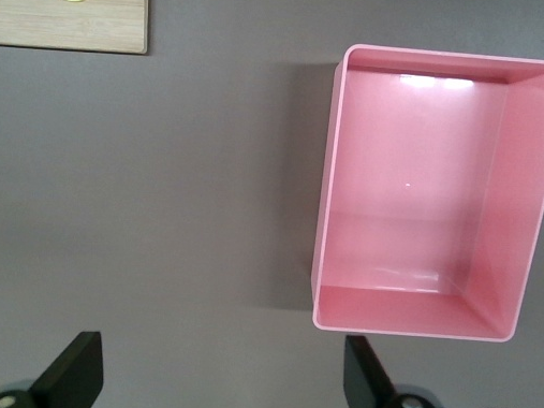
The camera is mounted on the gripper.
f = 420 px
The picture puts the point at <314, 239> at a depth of 0.569 meters.
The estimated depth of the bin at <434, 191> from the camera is 0.556 meters.
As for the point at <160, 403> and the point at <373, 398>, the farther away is the point at <160, 403>.
